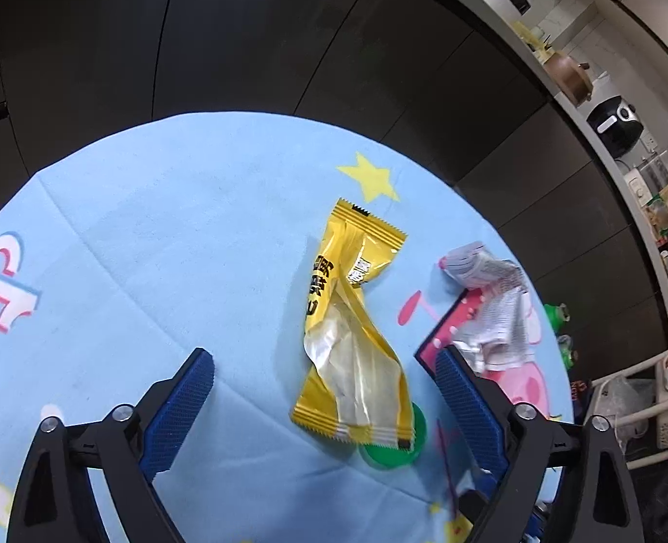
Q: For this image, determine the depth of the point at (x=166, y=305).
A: 121 millimeters
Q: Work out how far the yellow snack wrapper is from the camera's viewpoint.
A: 132 millimeters
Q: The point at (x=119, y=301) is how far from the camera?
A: 110 millimeters
